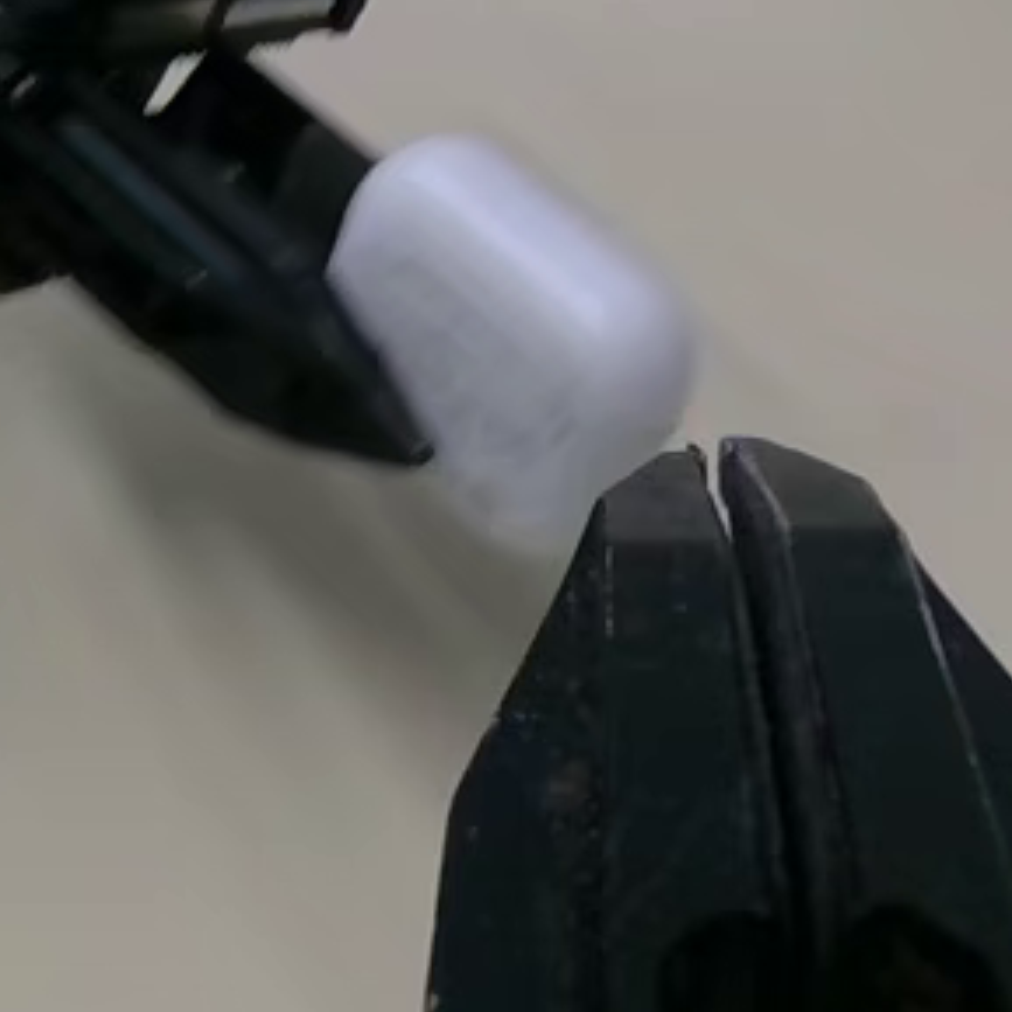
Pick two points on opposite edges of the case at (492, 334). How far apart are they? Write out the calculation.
Physical span ≈ 3.4 cm
Opposite edges: (415, 414), (598, 225)
Span in the image = √((598 − 415)² + (414 − 225)²) = 263 px
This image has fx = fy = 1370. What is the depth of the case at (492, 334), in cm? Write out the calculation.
Distance = focal length × physical span ÷ span in the image = 1370 × 3.4 ÷ 263 = 17.7 cm
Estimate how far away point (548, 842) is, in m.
0.06
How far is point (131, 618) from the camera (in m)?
0.26
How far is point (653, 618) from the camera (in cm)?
7.0
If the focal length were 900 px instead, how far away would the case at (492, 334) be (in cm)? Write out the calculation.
Distance = focal length × physical span ÷ span in the image = 900 × 3.4 ÷ 263 = 11.6 cm
